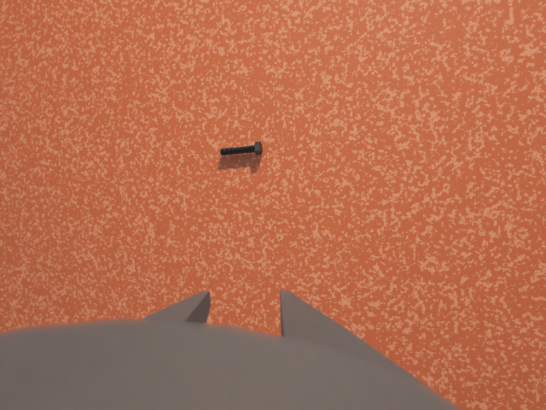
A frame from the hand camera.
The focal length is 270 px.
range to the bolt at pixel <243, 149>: 214 millimeters
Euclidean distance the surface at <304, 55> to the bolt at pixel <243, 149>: 86 millimeters
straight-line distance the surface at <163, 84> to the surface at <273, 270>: 183 millimeters
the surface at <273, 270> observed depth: 221 millimeters
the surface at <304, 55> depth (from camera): 209 millimeters
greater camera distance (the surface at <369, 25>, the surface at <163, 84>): The surface at <163, 84>
